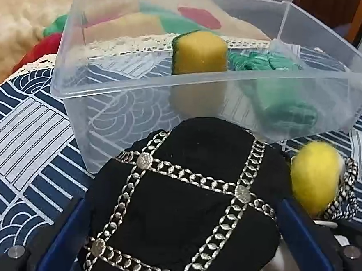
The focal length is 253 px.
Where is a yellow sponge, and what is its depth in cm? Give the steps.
Position in the image: (199, 54)
Endpoints: (172, 53), (227, 50)
Span in the image = sqrt((227 - 172)^2 + (53 - 50)^2) = 55 px
Real span ≈ 3.8 cm
Distance from the camera = focal length * real span / span in the image = 253 * 3.8 / 55 = 17.5 cm
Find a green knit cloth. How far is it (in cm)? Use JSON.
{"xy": [283, 109], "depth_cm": 16.6}
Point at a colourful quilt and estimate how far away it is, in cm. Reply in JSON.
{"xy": [28, 2], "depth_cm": 48.6}
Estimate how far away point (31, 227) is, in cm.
12.7
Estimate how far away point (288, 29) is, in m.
0.286
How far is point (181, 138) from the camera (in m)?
0.122
